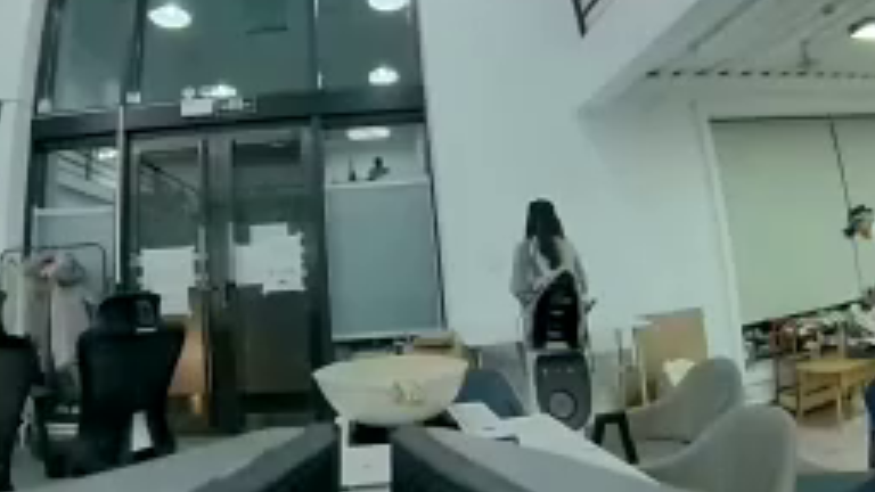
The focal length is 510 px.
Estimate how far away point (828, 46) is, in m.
2.676
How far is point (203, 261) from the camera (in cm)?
389.0
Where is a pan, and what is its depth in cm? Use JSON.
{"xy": [394, 387], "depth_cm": 75.4}
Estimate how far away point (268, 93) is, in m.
4.121
